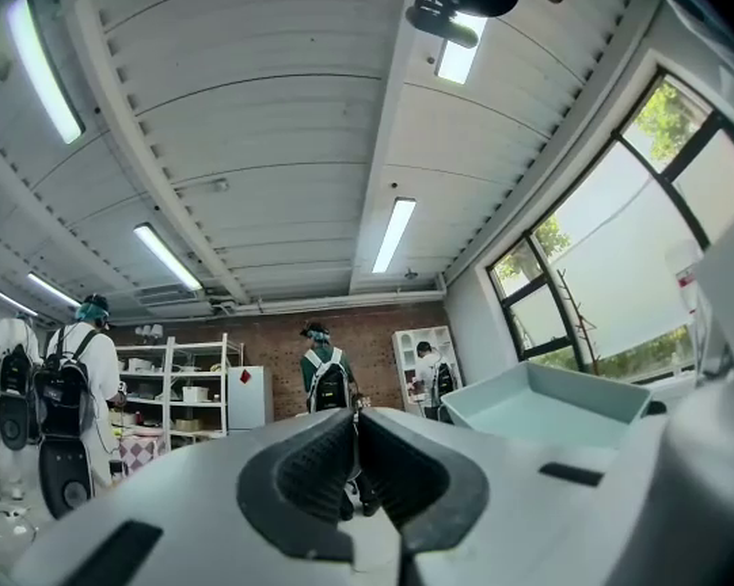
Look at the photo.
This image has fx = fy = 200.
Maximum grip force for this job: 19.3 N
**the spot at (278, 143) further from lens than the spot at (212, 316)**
No.

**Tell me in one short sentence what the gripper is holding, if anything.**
The gripper doesn't appear to be holding anything.

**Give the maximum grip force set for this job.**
19.3 N

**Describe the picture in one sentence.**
A wide-angle view past a gripper's dark jaws shows a room with people wearing backpack-like gear, white shelves, a brick wall, a pale green tray and large windows.

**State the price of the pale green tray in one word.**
Unknown

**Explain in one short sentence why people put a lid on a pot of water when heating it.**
A lid keeps the heat in, so the water boils sooner.

